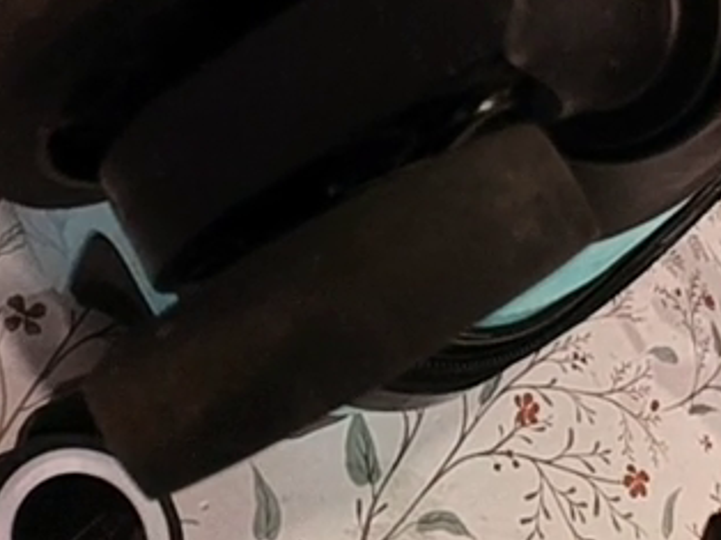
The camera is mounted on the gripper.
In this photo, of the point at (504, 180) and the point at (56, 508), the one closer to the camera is the point at (504, 180).
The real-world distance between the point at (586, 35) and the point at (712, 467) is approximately 38 cm.
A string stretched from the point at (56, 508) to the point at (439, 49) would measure 15 cm.
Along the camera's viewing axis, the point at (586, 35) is 7 cm out.
